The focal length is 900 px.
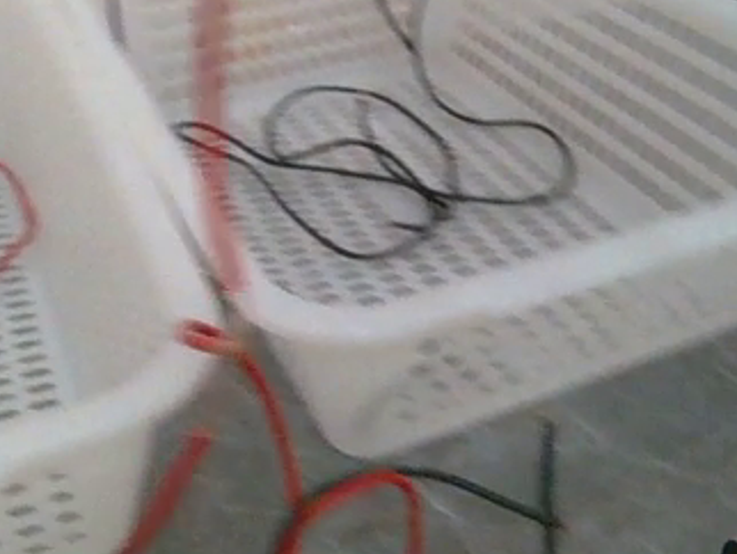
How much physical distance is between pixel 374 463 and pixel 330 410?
41mm

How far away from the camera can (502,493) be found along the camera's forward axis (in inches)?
12.82

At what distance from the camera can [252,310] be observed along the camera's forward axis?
0.241 metres

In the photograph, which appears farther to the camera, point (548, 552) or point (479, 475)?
point (479, 475)

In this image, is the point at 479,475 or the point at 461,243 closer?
the point at 479,475

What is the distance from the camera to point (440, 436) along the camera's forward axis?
345 mm

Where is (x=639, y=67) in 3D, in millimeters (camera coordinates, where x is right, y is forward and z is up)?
(129, 439, 100)

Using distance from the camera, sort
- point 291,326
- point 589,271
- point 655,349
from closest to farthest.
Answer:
1. point 291,326
2. point 589,271
3. point 655,349

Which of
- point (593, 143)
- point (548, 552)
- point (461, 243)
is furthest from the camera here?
point (593, 143)

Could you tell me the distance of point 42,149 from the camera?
0.405 meters

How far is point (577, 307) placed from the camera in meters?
0.294

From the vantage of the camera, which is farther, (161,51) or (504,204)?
(161,51)

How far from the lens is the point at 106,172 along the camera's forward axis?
0.302 meters

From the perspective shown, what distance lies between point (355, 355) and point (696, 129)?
23.2 centimetres

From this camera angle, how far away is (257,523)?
0.312m

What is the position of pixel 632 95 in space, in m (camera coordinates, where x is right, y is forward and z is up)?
(0.127, 0.445, 0.088)

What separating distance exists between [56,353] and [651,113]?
29.4 centimetres

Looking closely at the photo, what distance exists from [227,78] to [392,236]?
0.166m

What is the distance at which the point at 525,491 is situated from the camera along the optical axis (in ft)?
1.072

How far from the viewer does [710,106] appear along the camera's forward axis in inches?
16.01

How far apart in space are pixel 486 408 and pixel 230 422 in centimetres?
9.8

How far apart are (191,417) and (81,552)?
0.081 metres

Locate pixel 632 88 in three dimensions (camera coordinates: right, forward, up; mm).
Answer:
(127, 445, 92)
